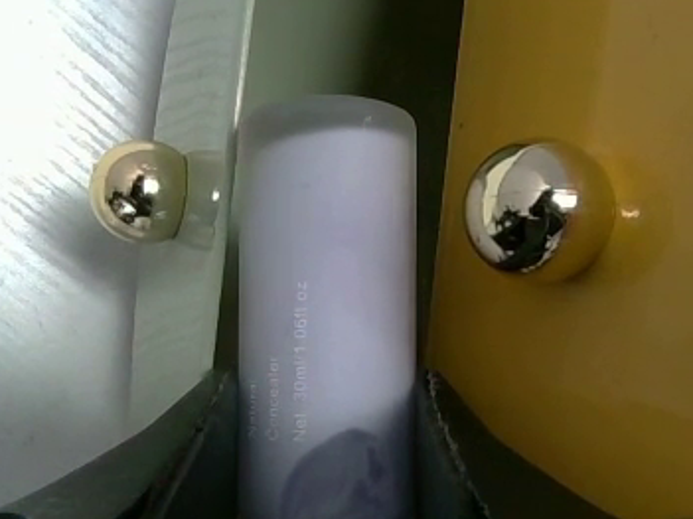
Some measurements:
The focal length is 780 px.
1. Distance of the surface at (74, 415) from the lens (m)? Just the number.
0.219
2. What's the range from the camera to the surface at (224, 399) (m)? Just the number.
0.126
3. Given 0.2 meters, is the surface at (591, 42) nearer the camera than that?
Yes.
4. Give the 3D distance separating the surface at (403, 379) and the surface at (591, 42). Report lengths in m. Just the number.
0.064
